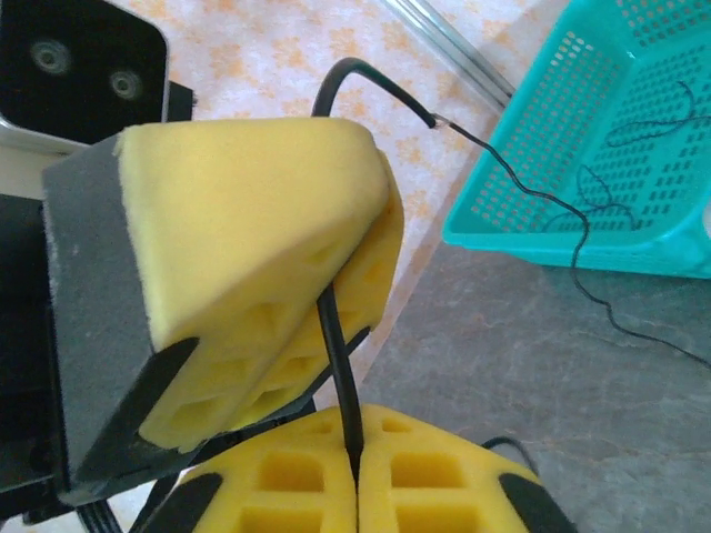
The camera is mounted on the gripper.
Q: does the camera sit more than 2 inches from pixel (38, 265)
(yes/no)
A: Yes.
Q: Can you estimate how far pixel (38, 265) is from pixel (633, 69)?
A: The estimated distance from pixel (38, 265) to pixel (633, 69) is 24.1 inches.
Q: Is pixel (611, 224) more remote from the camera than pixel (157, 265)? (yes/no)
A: Yes.
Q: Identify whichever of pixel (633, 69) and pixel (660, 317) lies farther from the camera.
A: In this photo, of pixel (633, 69) and pixel (660, 317), the more distant one is pixel (633, 69).
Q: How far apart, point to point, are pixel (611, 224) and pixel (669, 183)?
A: Measured in 3D, the distance from pixel (611, 224) to pixel (669, 183) is 2.2 inches.
